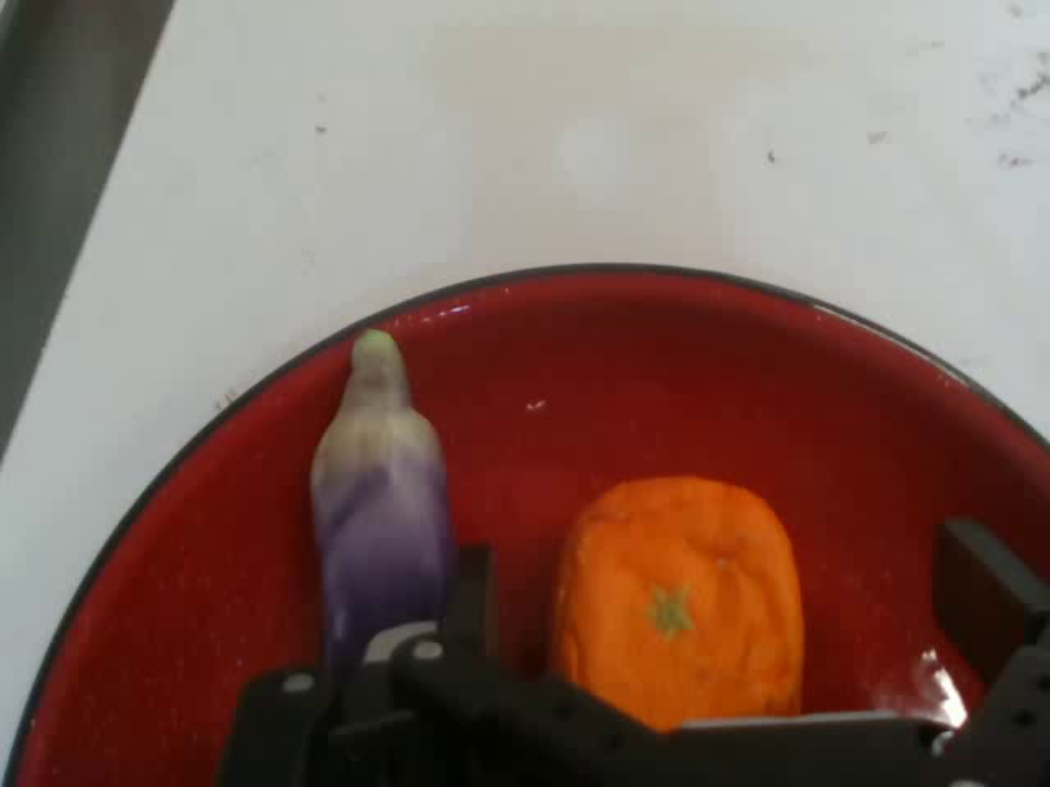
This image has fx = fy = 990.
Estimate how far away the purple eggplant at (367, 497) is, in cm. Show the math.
Actual span ≈ 2.9 cm
Endpoints: (312, 503), (445, 490)
Apparent span = √((445 - 312)² + (503 - 490)²) = 134 px
Distance from the camera = focal length · actual span / apparent span = 990 · 2.9 / 134 = 21.4 cm
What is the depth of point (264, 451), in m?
0.231
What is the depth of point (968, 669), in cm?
22.5
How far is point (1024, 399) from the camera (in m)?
0.252
